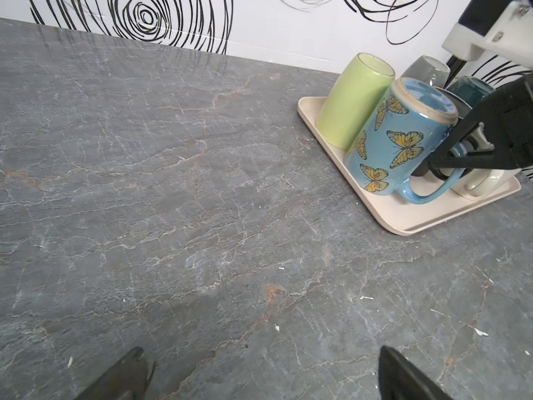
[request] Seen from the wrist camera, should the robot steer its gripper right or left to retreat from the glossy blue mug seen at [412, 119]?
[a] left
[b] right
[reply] a
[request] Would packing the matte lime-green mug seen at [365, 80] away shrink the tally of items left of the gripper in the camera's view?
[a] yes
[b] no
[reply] b
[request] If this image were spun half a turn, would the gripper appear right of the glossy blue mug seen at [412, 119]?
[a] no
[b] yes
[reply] b
